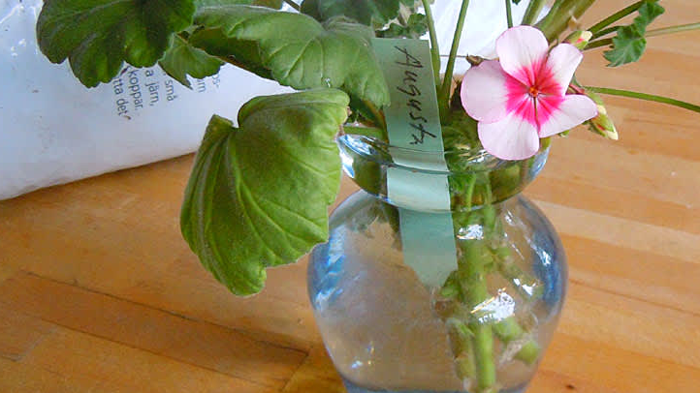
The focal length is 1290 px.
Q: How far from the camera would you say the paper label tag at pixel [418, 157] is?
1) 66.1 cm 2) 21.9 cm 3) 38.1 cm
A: 3)
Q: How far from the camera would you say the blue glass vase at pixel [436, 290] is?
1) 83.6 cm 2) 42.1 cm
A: 2)
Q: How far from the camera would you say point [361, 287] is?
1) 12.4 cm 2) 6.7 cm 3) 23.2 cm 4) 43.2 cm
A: 4)
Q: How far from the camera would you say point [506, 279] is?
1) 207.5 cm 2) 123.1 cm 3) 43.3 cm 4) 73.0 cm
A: 3)
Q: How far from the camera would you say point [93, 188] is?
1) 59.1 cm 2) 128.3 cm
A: 1)
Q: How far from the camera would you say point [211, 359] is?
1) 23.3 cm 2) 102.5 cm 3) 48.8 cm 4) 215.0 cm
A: 3)
